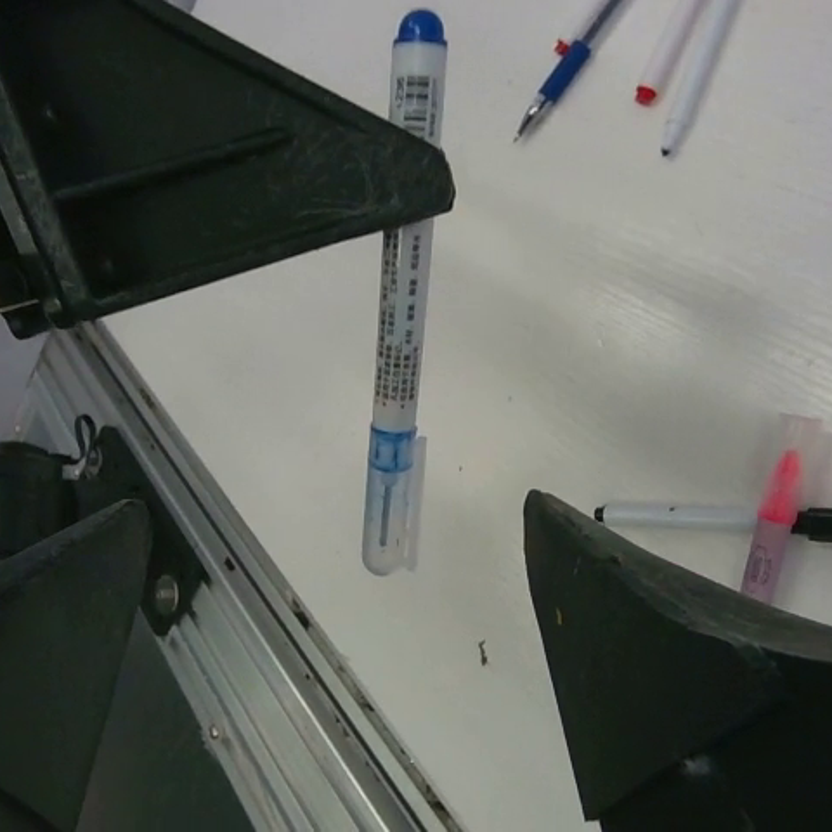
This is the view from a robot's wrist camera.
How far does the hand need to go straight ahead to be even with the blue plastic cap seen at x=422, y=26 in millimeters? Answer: 73 millimeters
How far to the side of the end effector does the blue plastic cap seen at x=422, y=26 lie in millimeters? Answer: 19 millimeters to the right
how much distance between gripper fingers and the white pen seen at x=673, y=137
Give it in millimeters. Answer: 256 millimeters
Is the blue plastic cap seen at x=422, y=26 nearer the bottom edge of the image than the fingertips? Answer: no
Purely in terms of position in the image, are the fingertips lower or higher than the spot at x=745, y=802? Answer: higher
